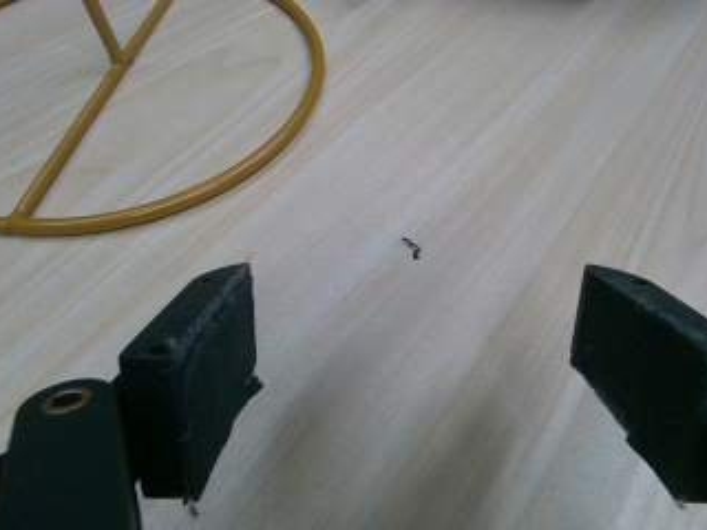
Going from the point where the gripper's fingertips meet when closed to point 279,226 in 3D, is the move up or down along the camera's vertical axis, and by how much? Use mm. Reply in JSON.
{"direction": "up", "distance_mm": 20}

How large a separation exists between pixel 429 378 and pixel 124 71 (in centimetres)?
16.9

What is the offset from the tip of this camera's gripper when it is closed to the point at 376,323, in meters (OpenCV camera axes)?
(-0.008, 0.009, 0.023)

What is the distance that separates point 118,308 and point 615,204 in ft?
0.53

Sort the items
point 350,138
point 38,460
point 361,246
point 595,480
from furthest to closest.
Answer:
point 350,138, point 361,246, point 595,480, point 38,460

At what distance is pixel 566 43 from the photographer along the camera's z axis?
20.7 cm

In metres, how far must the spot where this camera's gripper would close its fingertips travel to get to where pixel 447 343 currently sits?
0.03

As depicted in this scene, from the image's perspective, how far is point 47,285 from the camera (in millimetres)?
144

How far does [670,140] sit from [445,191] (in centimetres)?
9.2

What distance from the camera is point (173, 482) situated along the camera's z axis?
0.07 meters

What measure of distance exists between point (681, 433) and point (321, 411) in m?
0.08

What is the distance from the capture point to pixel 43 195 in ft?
0.53

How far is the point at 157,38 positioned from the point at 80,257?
0.362 ft

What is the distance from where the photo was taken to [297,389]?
127 millimetres

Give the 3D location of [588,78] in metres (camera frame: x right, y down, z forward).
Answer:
(0.098, -0.077, 0.194)

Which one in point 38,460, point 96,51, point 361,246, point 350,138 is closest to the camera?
point 38,460

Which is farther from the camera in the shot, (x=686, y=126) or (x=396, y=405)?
(x=686, y=126)

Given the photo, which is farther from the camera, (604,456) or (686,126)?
(686,126)

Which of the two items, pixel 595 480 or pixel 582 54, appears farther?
pixel 582 54

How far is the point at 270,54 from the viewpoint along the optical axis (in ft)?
0.66

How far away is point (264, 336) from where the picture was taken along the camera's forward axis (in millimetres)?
134

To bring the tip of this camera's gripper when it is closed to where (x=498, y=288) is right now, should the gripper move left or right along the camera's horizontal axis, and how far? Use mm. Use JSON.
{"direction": "right", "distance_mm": 29}

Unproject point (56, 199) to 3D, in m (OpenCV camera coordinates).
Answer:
(-0.097, -0.021, 0.161)

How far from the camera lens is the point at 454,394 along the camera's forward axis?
0.12m

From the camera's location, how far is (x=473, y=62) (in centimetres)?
19.8

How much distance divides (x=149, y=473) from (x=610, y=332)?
8.0 cm

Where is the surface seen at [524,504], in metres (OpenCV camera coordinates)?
(0.041, 0.057, 0.111)
